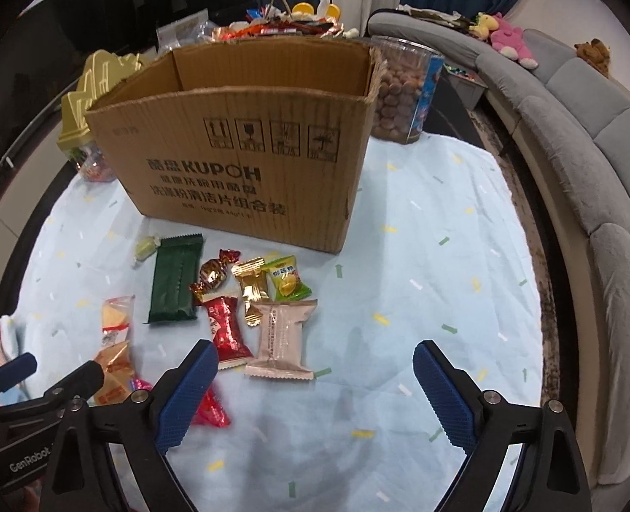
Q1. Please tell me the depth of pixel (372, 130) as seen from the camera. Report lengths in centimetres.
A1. About 32 cm.

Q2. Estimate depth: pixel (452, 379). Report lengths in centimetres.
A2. That's 7 cm.

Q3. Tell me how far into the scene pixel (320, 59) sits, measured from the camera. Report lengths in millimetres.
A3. The camera is 198 mm from pixel (320, 59).

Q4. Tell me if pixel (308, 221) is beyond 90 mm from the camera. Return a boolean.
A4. True

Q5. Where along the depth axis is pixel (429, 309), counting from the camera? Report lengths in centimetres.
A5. About 21 cm.

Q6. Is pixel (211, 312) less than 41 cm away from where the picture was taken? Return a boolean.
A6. True

